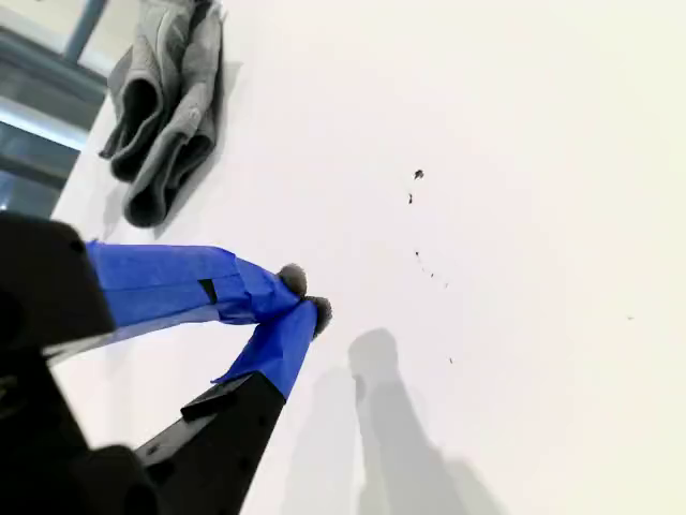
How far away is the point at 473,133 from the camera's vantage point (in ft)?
0.487

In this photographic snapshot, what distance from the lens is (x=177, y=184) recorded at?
1.036ft

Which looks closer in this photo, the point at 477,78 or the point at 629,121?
the point at 629,121

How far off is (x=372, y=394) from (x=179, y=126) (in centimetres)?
20.9

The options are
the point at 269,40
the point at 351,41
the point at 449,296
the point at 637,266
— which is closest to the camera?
the point at 637,266

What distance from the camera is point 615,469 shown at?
9.9 cm

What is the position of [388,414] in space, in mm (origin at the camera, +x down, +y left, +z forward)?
(47, -12, 144)

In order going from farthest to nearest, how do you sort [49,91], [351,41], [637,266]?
[49,91] > [351,41] > [637,266]

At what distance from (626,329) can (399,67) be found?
0.409 ft

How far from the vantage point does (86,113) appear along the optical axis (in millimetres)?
1910

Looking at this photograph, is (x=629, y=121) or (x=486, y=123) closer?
(x=629, y=121)

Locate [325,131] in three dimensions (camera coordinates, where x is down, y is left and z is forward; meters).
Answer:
(-0.054, 0.009, 0.209)

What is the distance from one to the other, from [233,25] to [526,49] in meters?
0.254

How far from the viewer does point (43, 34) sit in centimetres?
167.5

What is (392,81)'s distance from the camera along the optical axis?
0.184 m

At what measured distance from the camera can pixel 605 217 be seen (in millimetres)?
113

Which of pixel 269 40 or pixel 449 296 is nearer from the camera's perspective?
pixel 449 296

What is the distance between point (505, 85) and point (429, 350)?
81 millimetres

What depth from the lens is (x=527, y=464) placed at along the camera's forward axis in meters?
0.111

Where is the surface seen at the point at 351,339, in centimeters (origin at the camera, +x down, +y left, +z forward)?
(2.8, -0.1, 16.4)

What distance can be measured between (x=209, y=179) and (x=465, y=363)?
8.12 inches

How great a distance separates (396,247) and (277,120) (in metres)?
0.119

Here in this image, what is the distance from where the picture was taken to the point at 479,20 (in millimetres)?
159
